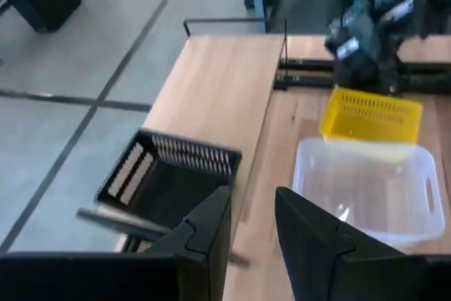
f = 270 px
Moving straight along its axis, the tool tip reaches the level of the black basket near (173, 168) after 26 centimetres.
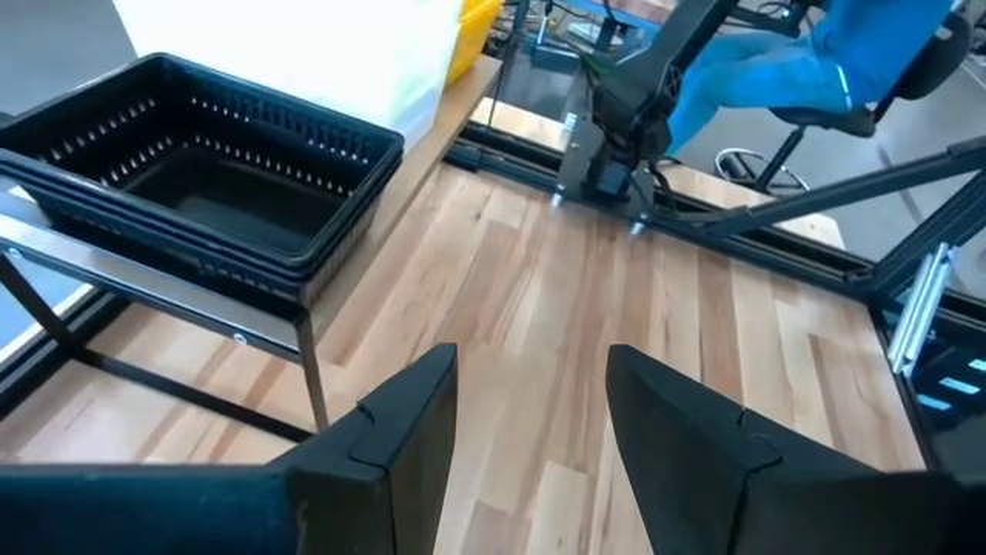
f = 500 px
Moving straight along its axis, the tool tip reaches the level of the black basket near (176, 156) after 22 centimetres.
